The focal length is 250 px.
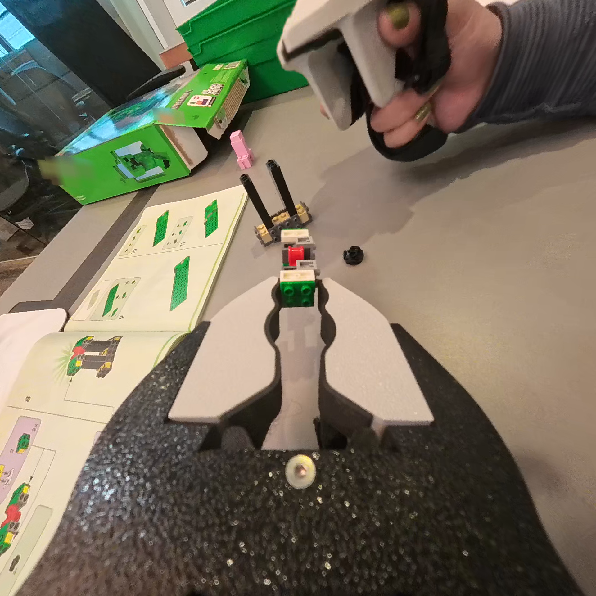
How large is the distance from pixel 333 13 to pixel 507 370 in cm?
19.1

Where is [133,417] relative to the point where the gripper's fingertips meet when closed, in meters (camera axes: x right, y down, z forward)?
(-0.042, 0.039, -0.081)

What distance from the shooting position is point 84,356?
211 mm

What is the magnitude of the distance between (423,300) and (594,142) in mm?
185

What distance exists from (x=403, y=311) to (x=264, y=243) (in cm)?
14.2

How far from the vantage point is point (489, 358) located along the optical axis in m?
0.133

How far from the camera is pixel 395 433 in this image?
2.37 inches

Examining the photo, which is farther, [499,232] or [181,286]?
[181,286]

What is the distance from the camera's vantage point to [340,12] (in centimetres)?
11.5

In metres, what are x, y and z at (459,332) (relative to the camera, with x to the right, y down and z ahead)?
(0.094, 0.020, 0.145)

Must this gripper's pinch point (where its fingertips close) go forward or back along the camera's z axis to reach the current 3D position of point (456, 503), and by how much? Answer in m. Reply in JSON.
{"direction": "back", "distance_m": 0.099}

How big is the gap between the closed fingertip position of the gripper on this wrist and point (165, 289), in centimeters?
17.2

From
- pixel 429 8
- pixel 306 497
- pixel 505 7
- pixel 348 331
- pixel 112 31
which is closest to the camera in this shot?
pixel 306 497

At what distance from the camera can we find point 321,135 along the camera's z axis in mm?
329

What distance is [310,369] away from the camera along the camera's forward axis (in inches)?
6.37

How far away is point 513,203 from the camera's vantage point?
18.1 cm

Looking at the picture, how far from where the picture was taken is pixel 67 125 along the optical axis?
252.7cm

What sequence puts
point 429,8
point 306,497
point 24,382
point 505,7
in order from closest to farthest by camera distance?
point 306,497, point 429,8, point 505,7, point 24,382

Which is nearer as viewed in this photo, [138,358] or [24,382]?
[138,358]

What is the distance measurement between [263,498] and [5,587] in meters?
0.235

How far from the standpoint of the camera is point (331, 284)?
119 mm

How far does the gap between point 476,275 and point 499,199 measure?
2.89 inches

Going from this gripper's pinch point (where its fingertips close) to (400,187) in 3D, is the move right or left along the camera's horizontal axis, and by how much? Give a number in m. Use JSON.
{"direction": "right", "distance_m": 0.093}

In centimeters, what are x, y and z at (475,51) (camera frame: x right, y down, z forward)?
(11.5, -16.0, 16.2)

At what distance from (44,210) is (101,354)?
118.93 inches

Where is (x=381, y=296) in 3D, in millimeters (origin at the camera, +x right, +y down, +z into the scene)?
(58, -1, 174)
